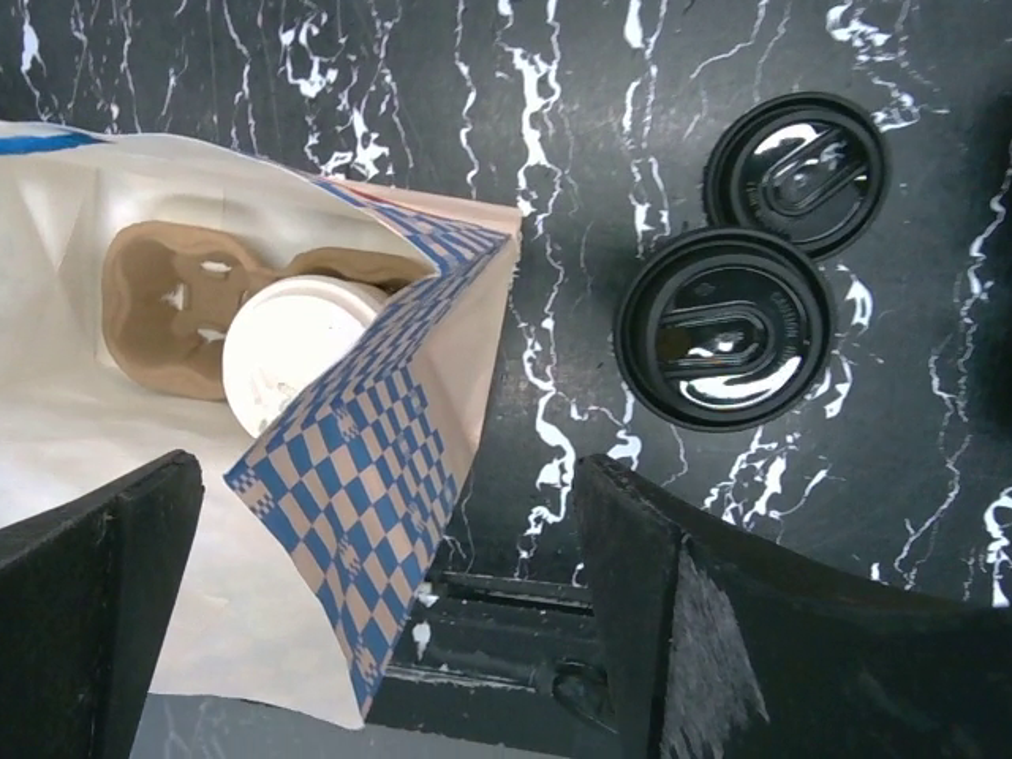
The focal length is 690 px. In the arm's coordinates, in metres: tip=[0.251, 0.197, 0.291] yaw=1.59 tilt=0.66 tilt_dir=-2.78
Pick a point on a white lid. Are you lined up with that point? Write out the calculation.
White lid: pixel (298, 324)
Spot straight below the gripper: (515, 299)
Offset right in the image ≈ -0.087 m
Offset up in the image ≈ 0.003 m
Image right, in the arm's axes = (cos(yaw), sin(yaw)) = (cos(1.59), sin(1.59)) = (-0.019, 1.000)
Image up, in the arm's axes = (-sin(yaw), cos(yaw)) = (-1.000, -0.019)
Move = offset right × image right + offset up × image up = -0.087 × (-0.019, 1.000) + 0.003 × (-1.000, -0.019) = (-0.001, -0.087) m
Goal = tip + move = (0.251, 0.197) + (-0.001, -0.087) = (0.250, 0.110) m
Distance to move = √((-0.001)² + (-0.087)²) = 0.087 m
Lined up (within 0.02 m)? 0.087 ≥ 0.02, so no
